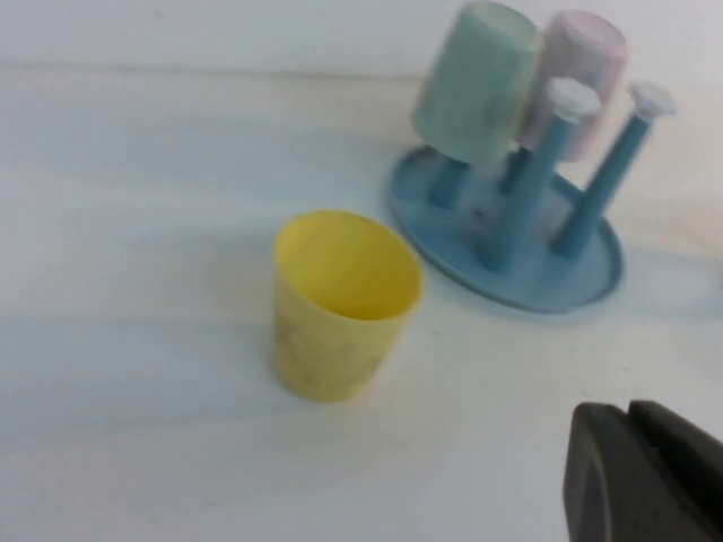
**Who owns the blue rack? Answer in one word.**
Unknown

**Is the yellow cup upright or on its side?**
The yellow cup is upright.

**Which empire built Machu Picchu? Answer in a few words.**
The Inca Empire

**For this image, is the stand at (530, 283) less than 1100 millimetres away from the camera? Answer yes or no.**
yes

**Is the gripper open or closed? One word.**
Closed

